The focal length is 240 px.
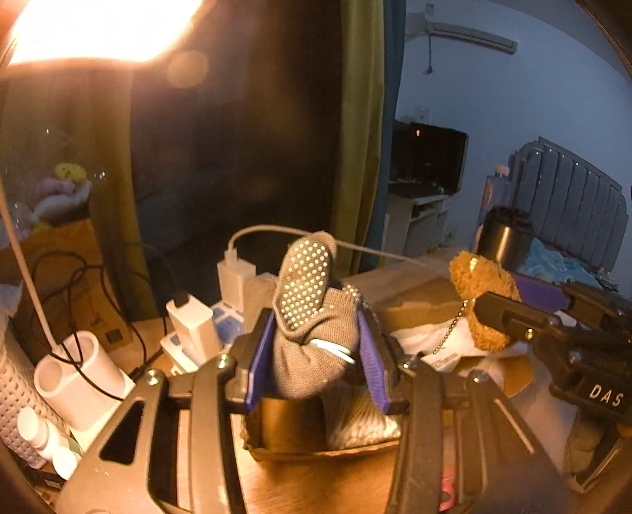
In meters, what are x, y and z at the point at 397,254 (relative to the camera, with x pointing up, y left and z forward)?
(0.007, -0.424, 1.186)

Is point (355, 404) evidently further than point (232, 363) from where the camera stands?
Yes

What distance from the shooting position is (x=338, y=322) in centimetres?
10.9

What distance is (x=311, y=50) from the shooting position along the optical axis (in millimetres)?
652

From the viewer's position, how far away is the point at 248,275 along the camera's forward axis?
257 millimetres

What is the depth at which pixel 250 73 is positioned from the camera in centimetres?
53.7

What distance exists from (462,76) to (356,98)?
1539mm

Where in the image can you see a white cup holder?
(75, 375)

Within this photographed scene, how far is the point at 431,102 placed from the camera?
4.931 ft

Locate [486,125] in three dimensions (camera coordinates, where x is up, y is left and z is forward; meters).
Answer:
(1.030, -1.365, 1.342)

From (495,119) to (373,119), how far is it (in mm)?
1446

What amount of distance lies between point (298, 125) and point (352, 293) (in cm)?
76.3

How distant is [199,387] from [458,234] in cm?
216.8

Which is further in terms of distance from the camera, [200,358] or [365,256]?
[365,256]

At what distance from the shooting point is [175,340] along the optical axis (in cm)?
21.7

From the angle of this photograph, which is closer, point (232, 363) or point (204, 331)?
point (232, 363)

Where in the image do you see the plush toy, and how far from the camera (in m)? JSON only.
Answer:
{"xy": [479, 292], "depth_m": 0.119}

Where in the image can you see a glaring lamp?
[103,28]

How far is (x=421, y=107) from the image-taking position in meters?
1.507

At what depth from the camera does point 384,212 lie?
101.5cm

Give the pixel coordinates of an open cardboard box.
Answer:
(324, 452)
